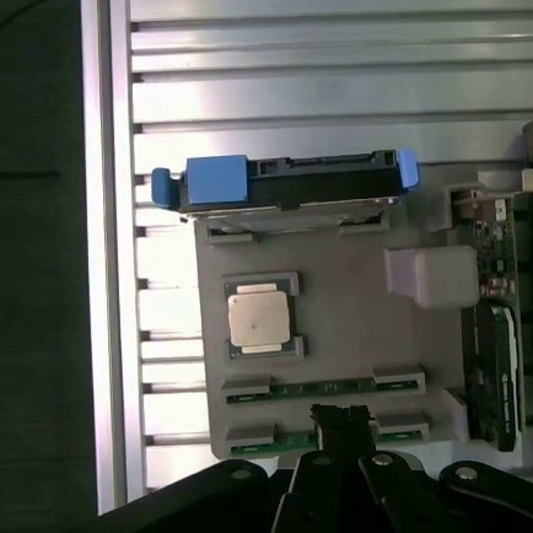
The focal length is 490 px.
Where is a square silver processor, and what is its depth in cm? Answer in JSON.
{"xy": [258, 306], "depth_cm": 34.9}
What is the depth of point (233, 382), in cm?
35.5
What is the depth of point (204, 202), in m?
0.211
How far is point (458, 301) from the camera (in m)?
0.228
